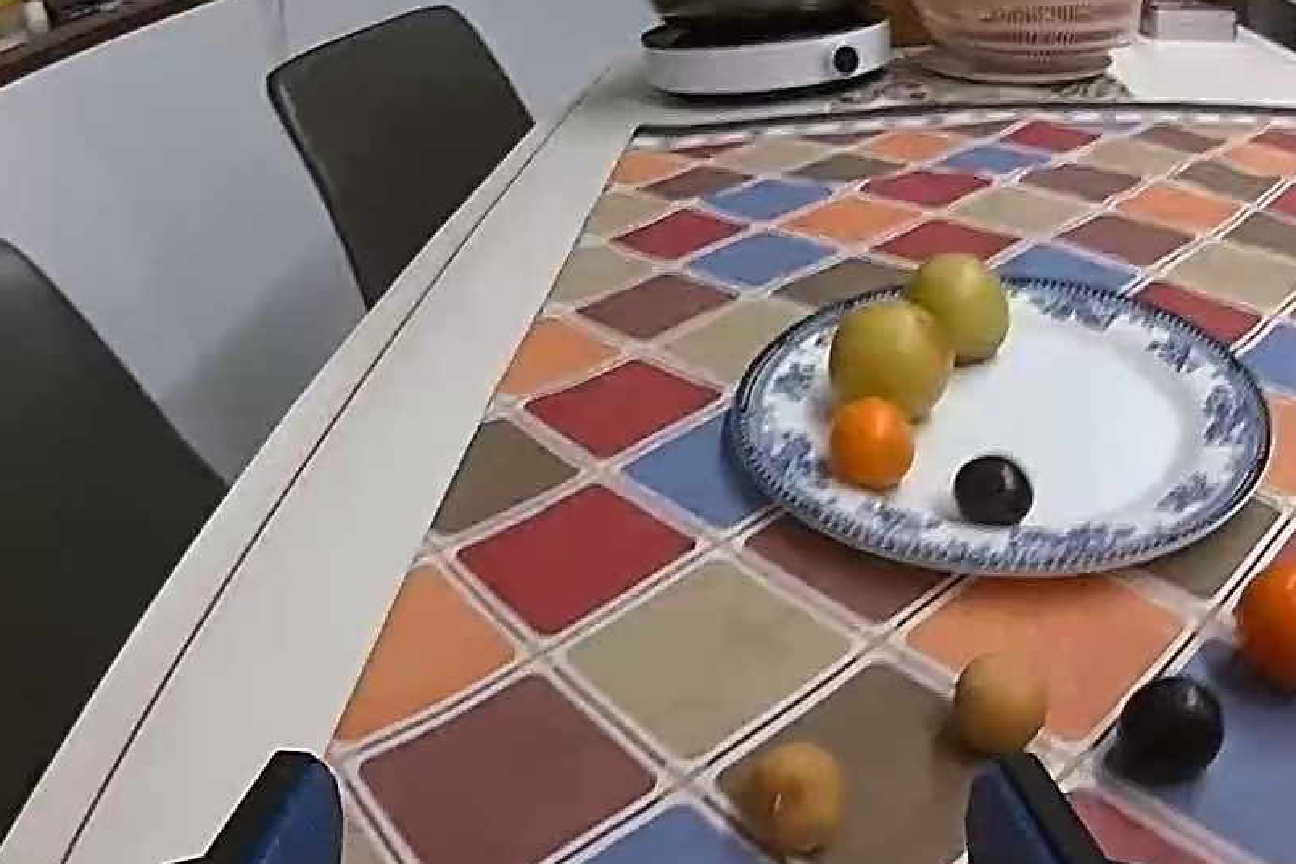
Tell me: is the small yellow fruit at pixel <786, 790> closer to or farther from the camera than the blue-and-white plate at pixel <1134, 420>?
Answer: closer
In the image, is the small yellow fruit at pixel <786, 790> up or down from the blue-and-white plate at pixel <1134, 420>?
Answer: down
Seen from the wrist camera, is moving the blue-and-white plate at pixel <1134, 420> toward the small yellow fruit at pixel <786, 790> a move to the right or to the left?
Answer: left
